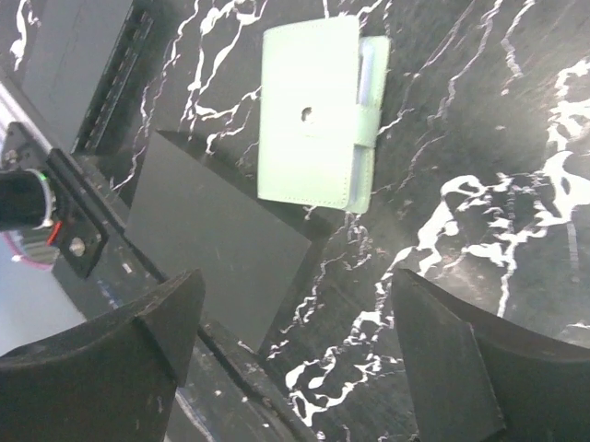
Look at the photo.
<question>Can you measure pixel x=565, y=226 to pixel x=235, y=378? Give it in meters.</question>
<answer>0.267 m</answer>
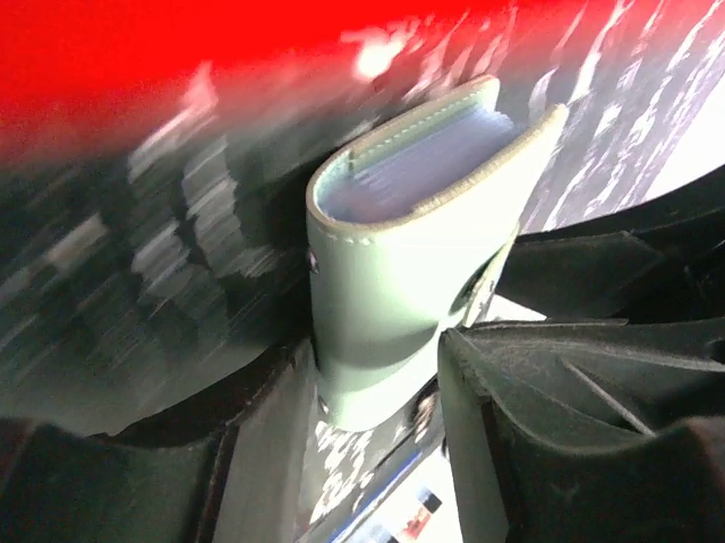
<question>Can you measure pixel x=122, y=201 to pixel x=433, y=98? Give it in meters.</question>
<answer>0.082 m</answer>
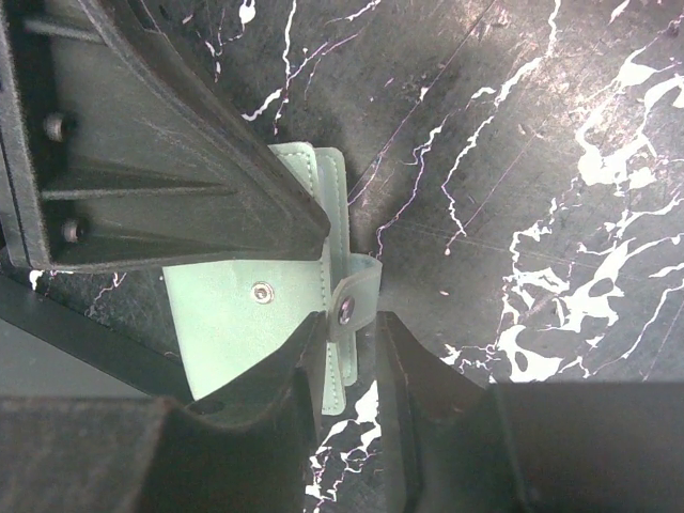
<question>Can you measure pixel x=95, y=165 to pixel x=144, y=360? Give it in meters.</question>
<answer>0.126 m</answer>
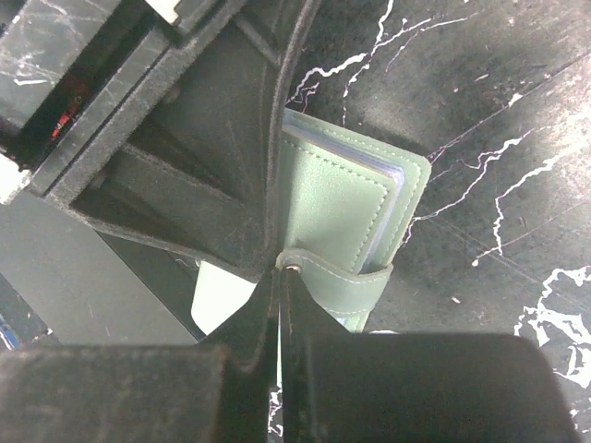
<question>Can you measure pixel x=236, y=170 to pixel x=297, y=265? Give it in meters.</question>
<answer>0.044 m</answer>
